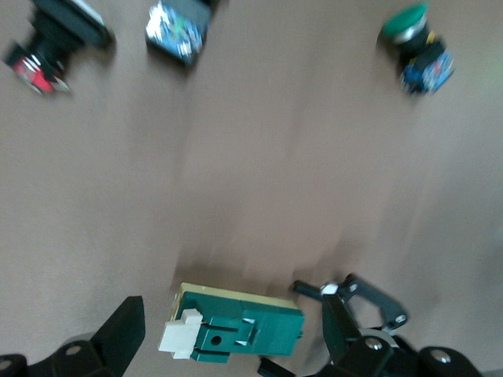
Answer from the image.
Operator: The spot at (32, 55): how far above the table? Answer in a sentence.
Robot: It's 0.7 in up.
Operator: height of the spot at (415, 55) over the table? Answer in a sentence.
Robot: Its height is 0.7 in.
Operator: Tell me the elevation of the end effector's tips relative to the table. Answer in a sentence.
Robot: The tips are 4.5 in up.
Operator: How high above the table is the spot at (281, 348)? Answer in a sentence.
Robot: It's 1.2 in up.
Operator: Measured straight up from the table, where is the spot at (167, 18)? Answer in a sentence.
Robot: Its height is 1.1 in.
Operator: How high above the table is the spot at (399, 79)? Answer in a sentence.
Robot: It's 0.0 in up.
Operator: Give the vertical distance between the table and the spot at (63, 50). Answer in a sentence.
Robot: It's 0.8 in up.
